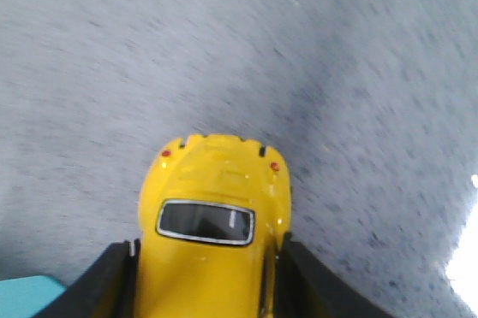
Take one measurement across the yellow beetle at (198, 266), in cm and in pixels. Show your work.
Actual size ≈ 3.7 cm
Endpoints: (139, 263), (273, 271)
Size in pixels = √((273 − 139)² + (271 − 263)²) = 134 px
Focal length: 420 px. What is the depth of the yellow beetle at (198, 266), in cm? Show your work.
Depth = focal length × actual size ÷ size in pixels = 420 × 3.7 ÷ 134 = 11.6 cm
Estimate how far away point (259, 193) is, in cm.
11.8
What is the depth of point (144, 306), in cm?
11.0
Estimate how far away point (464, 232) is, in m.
0.213
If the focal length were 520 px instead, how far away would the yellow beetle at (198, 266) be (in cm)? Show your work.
Depth = focal length × actual size ÷ size in pixels = 520 × 3.7 ÷ 134 = 14.4 cm
